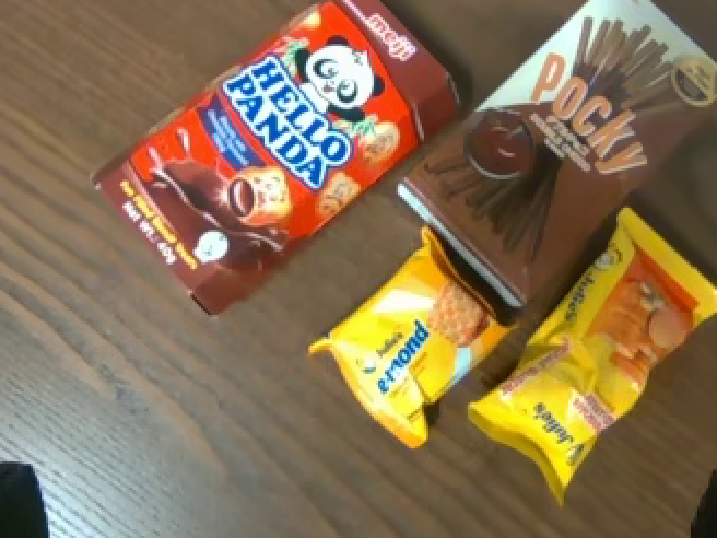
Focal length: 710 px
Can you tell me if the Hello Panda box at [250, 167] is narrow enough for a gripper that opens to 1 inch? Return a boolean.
False

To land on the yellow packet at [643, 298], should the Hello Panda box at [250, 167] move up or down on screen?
down

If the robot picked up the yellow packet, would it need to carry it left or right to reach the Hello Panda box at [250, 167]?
left

